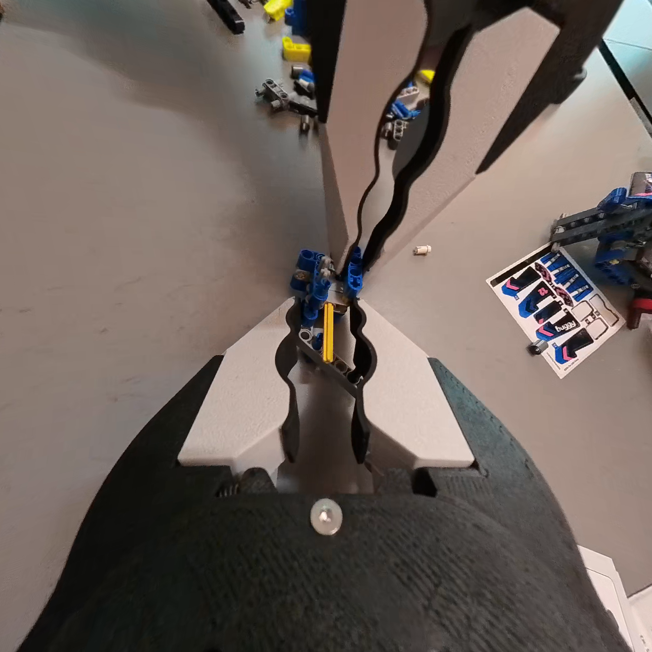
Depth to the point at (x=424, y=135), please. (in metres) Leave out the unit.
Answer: 0.111
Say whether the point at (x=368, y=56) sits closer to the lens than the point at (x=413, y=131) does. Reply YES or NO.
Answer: YES
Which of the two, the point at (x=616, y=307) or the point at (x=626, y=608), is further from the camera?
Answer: point at (x=616, y=307)
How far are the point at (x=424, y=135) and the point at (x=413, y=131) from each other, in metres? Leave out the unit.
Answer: 0.029
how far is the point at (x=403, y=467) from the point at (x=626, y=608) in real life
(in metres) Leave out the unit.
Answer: 0.184
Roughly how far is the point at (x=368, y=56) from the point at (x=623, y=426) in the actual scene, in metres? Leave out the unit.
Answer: 0.247
